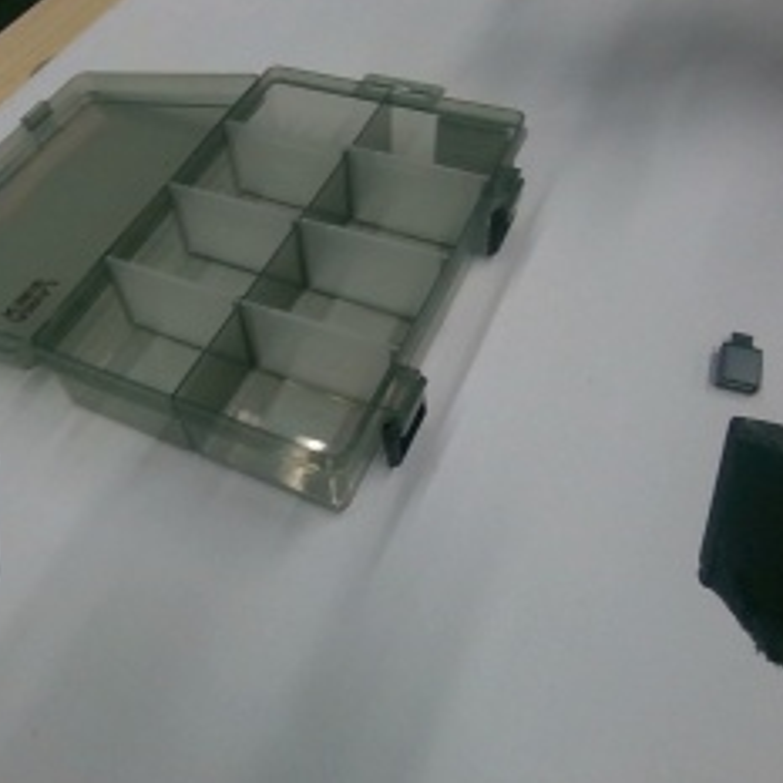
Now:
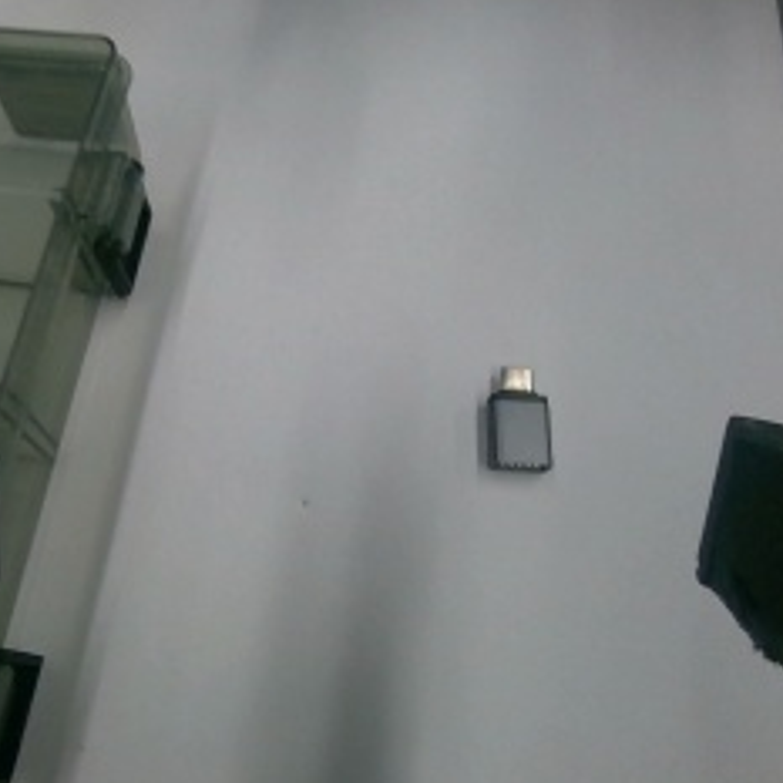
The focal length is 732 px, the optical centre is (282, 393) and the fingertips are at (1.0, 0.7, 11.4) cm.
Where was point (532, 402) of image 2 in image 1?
[751, 351]
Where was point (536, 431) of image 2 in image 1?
[751, 366]
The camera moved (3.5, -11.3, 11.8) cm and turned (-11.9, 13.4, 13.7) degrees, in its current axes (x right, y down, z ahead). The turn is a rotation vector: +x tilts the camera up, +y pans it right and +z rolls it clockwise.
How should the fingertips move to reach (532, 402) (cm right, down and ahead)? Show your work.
Same point in image 1: (751, 351)
Lens distortion: small
With the camera's turn undone = (751, 351) rotated by (11.9, -13.4, -13.7) degrees = (516, 123)
Parallax in y = 123 - 402 = -279 px
Pixels from centre = 123 - 393 = -270 px
Depth = (focal length × move down - pixels from centre × move ahead) / parallax = (732 × (-11.3) - (-270) × 11.8) / (-279) = (-8271.6 - (-3186)) / (-279) = -5085.6 / (-279) = 18.2 cm
Right of the camera = (x - centre x) × depth / focal length = (532 - 282) × 18.2 / 732 = 6.2 cm
Down from the camera = (y - centre y) × depth / focal length = (402 - 393) × 18.2 / 732 = 0.2 cm
From the fingertips = (right, down, depth) - fingertips = (6.2, 0.2, 18.2) - (1.0, 0.7, 11.4) = (5.2, -0.5, 6.8) cm
Would the fingertips close on that exact spot? no
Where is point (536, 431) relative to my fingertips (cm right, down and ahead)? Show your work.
Same point in image 1: (751, 366)
Lens distortion: small
With the camera's turn undone = (751, 366) rotated by (11.9, -13.4, -13.7) degrees = (517, 138)
Parallax in y = 138 - 431 = -293 px
Pixels from centre = 138 - 393 = -255 px
Depth = (focal length × move down - pixels from centre × move ahead) / parallax = (732 × (-11.3) - (-255) × 11.8) / (-293) = (-8271.6 - (-3009)) / (-293) = -5262.6 / (-293) = 18.0 cm
Right of the camera = (x - centre x) × depth / focal length = (536 - 282) × 18.0 / 732 = 6.2 cm
Down from the camera = (y - centre y) × depth / focal length = (431 - 393) × 18.0 / 732 = 0.9 cm
From the fingertips = (right, down, depth) - fingertips = (6.2, 0.9, 18.0) - (1.0, 0.7, 11.4) = (5.2, 0.2, 6.6) cm
Would the fingertips close on that exact spot? no
